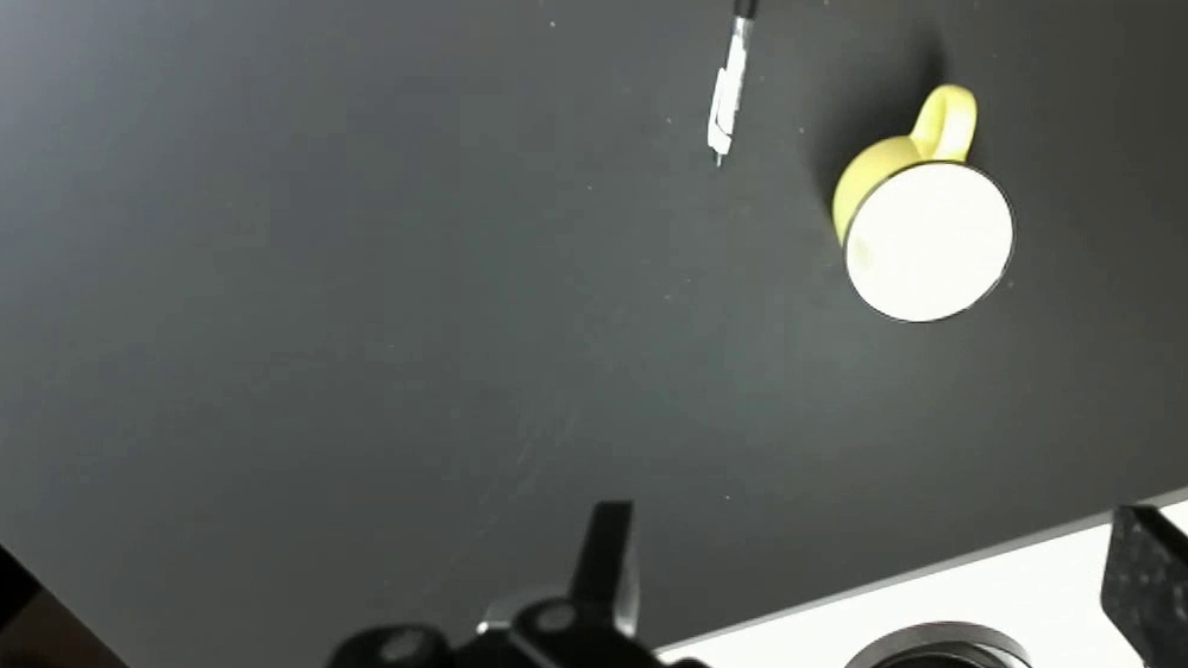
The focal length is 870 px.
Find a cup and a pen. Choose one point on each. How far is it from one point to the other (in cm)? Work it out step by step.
Cup: pixel (922, 209), depth ≈ 47.4 cm
Pen: pixel (731, 75), depth ≈ 52.1 cm
Offset in the image plane ≈ 13.8 cm
Depth offset = 52.1 - 47.4 = 4.7 cm
Straight-line distance = √(offset in the image plane² + depth offset²) = √(13.8² + 4.7²) = 14.6 cm
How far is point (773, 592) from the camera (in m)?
0.735
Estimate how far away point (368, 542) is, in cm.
69.9
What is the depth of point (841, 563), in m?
0.721
